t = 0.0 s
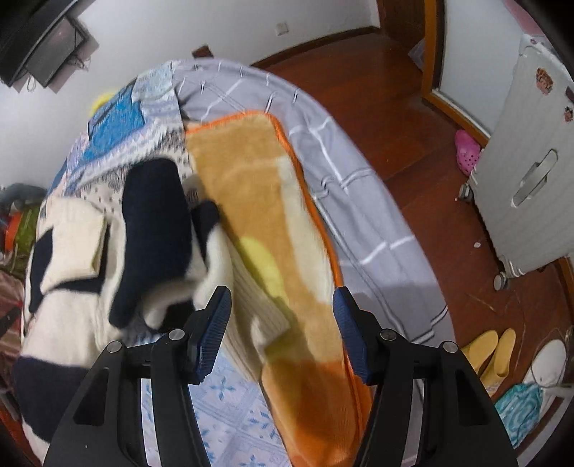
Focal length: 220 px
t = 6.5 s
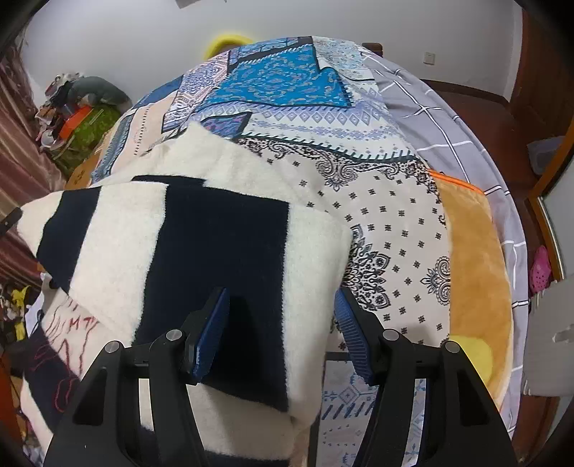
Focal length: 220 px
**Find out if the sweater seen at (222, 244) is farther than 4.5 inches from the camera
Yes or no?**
yes

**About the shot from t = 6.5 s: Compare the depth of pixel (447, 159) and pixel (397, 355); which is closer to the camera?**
pixel (397, 355)

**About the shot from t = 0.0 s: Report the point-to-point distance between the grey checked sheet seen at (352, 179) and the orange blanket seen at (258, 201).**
4.0 inches

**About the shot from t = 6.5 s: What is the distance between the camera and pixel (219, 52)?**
37.6 inches

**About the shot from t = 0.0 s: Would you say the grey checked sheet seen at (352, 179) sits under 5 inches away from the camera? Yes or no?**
no

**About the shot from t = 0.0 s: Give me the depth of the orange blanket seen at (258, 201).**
7.2 inches

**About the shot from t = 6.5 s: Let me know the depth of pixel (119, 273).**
5.6 inches

